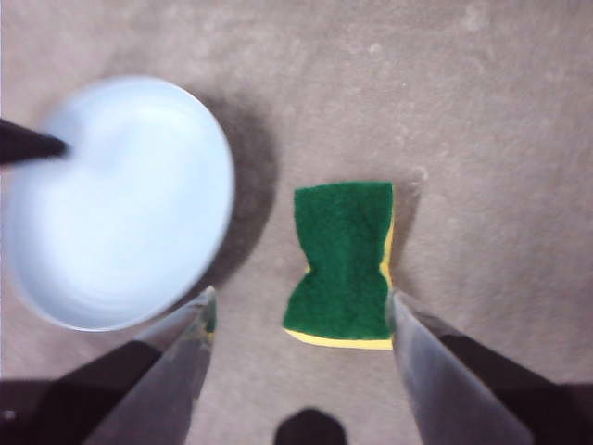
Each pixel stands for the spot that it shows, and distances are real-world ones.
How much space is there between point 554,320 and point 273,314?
0.176 meters

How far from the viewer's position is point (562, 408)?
0.060 meters

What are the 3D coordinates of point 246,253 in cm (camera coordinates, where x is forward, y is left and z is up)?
(32.6, 4.4, -2.5)

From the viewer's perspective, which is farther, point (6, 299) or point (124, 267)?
point (6, 299)

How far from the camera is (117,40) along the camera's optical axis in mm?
483

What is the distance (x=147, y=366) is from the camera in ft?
0.279

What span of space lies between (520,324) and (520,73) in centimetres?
17.4

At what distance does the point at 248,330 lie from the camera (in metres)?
0.303

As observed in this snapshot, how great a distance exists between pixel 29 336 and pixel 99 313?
11.6cm

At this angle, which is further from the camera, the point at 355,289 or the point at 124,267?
the point at 124,267

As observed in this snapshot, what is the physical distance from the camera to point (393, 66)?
336 millimetres

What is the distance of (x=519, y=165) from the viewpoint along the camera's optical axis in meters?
0.274

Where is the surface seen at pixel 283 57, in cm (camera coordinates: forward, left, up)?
(38.2, 1.8, 15.0)

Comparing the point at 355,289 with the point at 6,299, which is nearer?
the point at 355,289

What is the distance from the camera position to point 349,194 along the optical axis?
0.271 m

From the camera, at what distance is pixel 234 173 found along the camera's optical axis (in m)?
0.356

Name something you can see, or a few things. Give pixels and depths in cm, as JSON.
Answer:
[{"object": "cloth", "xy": [343, 261], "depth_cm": 25.9}]

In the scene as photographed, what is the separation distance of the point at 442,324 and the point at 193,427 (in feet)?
0.809
